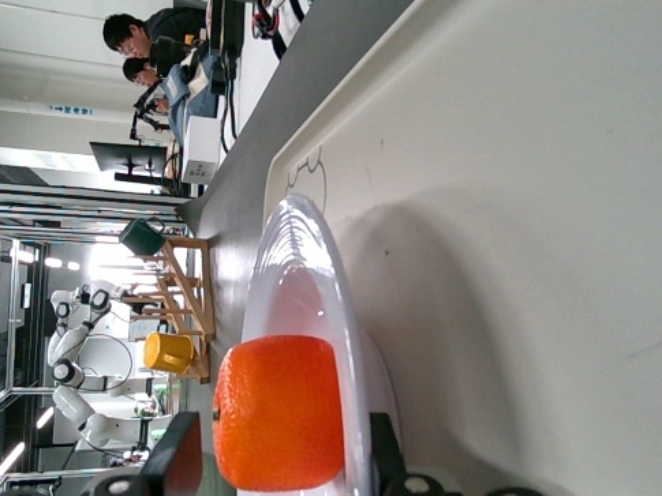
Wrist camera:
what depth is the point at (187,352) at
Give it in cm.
93.3 centimeters
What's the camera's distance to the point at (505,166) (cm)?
14.4 centimeters
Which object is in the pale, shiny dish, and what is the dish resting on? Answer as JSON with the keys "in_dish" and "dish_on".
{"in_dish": "orange", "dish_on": "off-white surface with a raised rim"}
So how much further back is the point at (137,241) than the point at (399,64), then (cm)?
84.6 centimeters
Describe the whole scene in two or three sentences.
The picture is turned sideways and shows an orange in a pale, shiny dish on a large off-white surface with a raised rim. In the background are a wooden stand with a yellow bucket and a dark green one, and white robot arms. Two people are near a dark monitor at the far side of the room.
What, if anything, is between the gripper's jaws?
An orange fruit is between the gripper's jaws, though it isn't clear whether they are gripping it.
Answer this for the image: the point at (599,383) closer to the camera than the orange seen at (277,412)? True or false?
true
